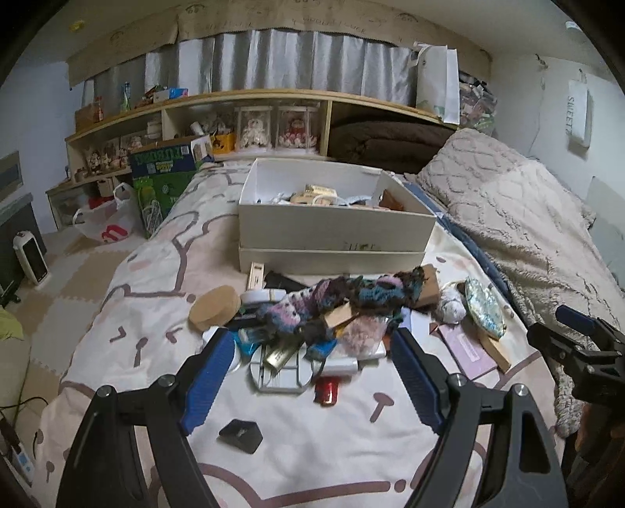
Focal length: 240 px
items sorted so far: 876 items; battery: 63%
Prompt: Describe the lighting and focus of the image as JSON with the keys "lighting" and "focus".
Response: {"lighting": "soft indoor light", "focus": "mostly sharp"}

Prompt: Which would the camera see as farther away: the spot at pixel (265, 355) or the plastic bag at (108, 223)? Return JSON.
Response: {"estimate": "plastic bag at (108, 223)"}

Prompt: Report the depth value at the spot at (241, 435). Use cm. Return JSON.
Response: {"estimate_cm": 15.5}

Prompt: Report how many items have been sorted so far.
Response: 876 items

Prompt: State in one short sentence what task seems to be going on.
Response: A robot seems to be sorting a pile of small items on a bed, perhaps into a box.

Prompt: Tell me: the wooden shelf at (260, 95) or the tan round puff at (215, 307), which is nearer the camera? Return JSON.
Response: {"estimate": "tan round puff"}

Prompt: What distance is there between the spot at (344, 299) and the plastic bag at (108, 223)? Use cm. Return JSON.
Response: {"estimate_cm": 98.9}

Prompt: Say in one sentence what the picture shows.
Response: A wide-angle view of a bedroom shows gripper jaws in front of a heap of assorted small objects and a pale box on a bed, with a curved shelf and curtains behind.

